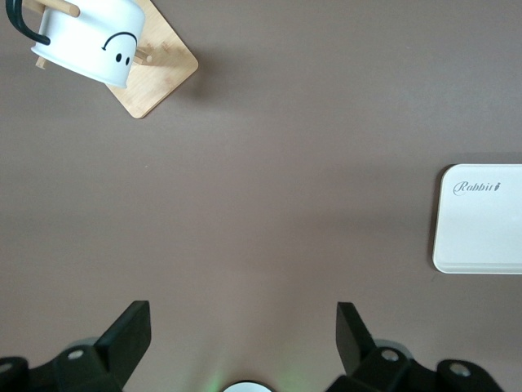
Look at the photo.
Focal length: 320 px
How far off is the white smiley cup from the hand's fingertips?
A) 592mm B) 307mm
B
